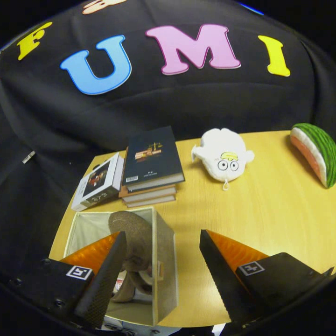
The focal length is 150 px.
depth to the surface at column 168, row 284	0.21 meters
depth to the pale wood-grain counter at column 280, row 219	0.31 meters
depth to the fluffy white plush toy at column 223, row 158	0.41 meters
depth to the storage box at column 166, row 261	0.24 meters
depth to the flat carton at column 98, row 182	0.49 meters
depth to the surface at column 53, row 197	0.79 meters
